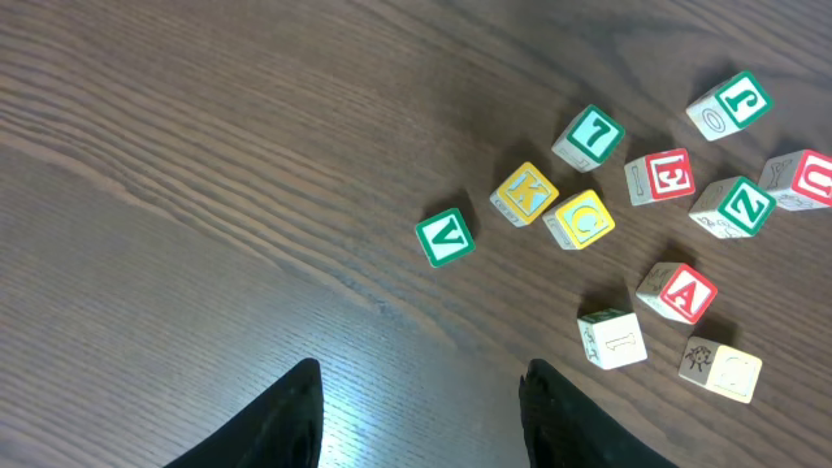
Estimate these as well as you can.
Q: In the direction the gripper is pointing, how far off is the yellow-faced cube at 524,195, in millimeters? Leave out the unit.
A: 184
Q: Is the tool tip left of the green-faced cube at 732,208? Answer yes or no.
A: Yes
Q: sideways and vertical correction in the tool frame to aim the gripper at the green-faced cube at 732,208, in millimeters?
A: right 204 and down 32
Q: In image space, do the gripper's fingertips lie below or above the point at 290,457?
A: Above
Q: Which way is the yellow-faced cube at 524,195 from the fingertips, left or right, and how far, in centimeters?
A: right 7
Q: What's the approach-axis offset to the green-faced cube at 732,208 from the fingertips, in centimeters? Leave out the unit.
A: 18
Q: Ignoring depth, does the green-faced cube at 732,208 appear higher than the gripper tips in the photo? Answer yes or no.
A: Yes
